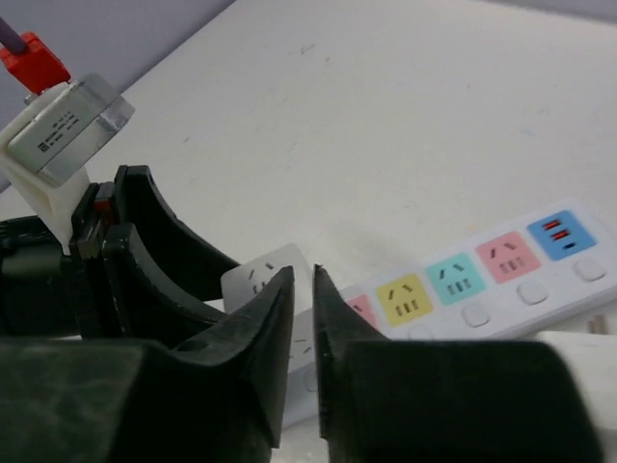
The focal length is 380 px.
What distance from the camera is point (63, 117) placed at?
0.149m

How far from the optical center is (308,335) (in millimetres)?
244

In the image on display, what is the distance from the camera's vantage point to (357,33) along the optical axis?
21.11 inches

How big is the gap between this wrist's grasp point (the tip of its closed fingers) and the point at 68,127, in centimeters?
11.1

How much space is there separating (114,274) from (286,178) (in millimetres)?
286

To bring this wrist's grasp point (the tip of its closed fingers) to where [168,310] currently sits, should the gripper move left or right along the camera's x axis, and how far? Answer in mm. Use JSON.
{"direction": "left", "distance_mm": 65}

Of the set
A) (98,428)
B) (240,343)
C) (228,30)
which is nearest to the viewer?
(98,428)

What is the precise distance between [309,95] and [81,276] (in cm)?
39.2

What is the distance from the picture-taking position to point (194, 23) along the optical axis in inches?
26.67

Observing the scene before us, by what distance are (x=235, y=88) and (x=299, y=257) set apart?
390 mm

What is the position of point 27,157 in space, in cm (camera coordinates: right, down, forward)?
(-11.4, -2.8, 14.8)

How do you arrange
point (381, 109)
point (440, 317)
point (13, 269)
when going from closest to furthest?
point (13, 269) < point (440, 317) < point (381, 109)

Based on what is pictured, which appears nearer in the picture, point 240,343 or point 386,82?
point 240,343

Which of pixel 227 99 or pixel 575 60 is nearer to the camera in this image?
pixel 575 60

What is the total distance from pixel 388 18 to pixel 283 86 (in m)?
0.179

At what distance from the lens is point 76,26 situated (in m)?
0.559

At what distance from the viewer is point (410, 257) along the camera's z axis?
1.105 ft

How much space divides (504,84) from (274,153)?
26.9cm

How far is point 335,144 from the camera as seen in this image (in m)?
0.437

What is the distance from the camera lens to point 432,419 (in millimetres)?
30

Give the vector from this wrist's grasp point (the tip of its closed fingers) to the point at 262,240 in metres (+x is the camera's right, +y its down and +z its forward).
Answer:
(-0.050, -0.007, 0.247)

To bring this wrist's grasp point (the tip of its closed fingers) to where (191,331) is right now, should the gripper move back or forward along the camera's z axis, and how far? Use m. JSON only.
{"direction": "forward", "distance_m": 0.042}

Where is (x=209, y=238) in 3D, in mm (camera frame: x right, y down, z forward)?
(-118, 10, 418)

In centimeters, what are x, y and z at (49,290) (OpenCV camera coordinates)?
(-13.1, 3.0, 18.4)

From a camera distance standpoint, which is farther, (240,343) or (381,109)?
(381,109)

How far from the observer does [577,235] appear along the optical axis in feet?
0.916

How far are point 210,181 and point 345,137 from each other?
0.173m
